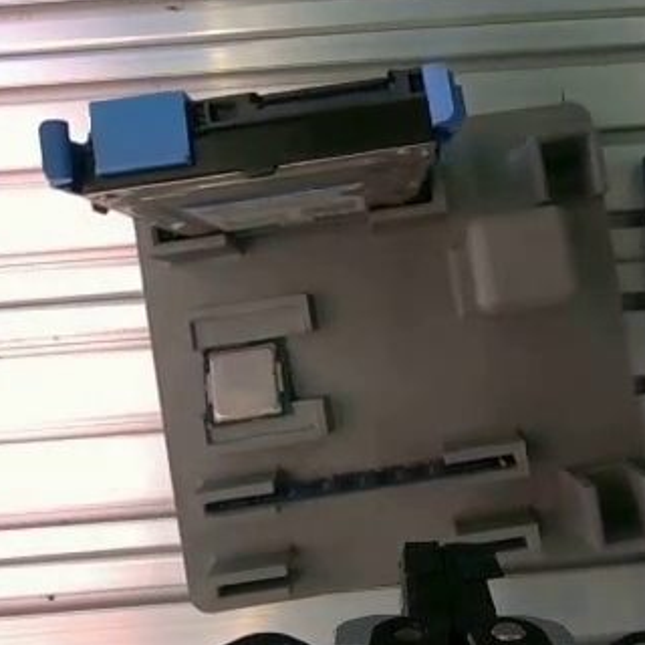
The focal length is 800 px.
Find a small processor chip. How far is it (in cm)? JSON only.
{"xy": [242, 377], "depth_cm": 35.8}
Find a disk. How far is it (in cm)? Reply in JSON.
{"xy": [254, 162], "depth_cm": 22.3}
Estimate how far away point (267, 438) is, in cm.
35.5
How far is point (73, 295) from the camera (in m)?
0.374
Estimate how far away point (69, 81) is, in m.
0.380
